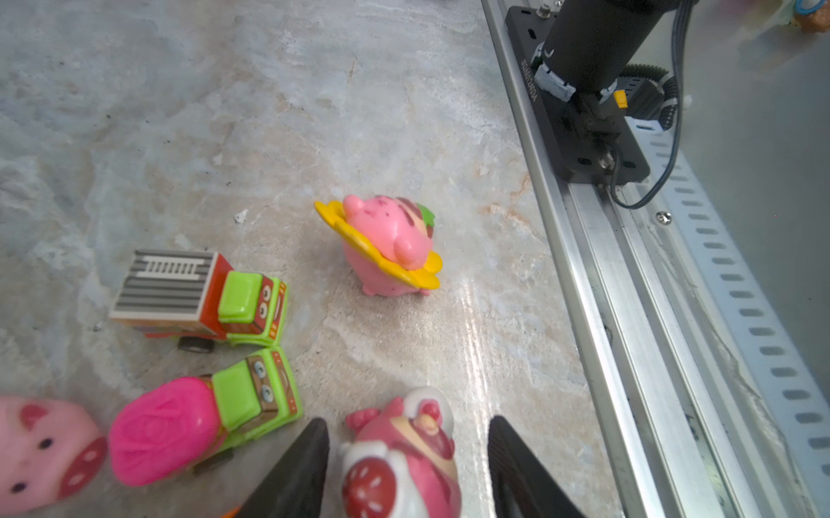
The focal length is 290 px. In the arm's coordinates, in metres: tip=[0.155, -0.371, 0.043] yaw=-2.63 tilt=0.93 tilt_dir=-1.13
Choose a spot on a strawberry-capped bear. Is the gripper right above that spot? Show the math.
Strawberry-capped bear: at (404, 458)
Spot straight below the gripper: (405, 432)
Offset right in the image ≈ -0.002 m
Offset up in the image ≈ -0.004 m
Image right, in the arm's axes = (cos(yaw), sin(yaw)) = (cos(-2.63), sin(-2.63)) = (-0.872, -0.490)
Image up, in the arm's axes = (-sin(yaw), cos(yaw)) = (0.490, -0.872)
Move = offset right × image right + offset up × image up = -0.002 × (-0.872, -0.490) + (-0.004) × (0.490, -0.872) = (0.000, 0.004) m
Goal = tip + move = (0.155, -0.371) + (0.000, 0.004) = (0.155, -0.367) m
Length of the move = √(0.000² + 0.004²) = 0.004 m
Lined up (within 0.02 m)? 0.004 < 0.02, so yes
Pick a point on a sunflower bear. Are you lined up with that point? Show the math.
Sunflower bear: at (390, 246)
Spot straight below the gripper: (405, 432)
Offset right in the image ≈ -0.007 m
Offset up in the image ≈ 0.057 m
Image right, in the arm's axes = (cos(yaw), sin(yaw)) = (cos(-2.63), sin(-2.63)) = (-0.872, -0.490)
Image up, in the arm's axes = (-sin(yaw), cos(yaw)) = (0.490, -0.872)
Move = offset right × image right + offset up × image up = -0.007 × (-0.872, -0.490) + 0.057 × (0.490, -0.872) = (0.034, -0.046) m
Goal = tip + move = (0.155, -0.371) + (0.034, -0.046) = (0.189, -0.417) m
Length of the move = √(0.034² + (-0.046)²) = 0.057 m
Lined up (within 0.02 m)? 0.057 ≥ 0.02, so no
